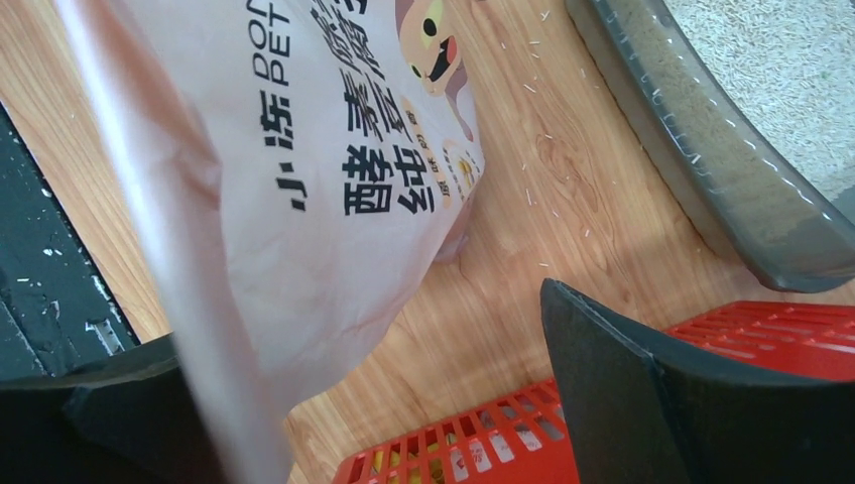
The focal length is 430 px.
Pushing it away from the image centre, which direction does the printed paper litter bag at column 283, row 106 go: right or left?
=> Left
To push the litter box at column 767, row 221 off the nearer of the photo's left and right edges, which side of it do I poke, right or left?
=> Left
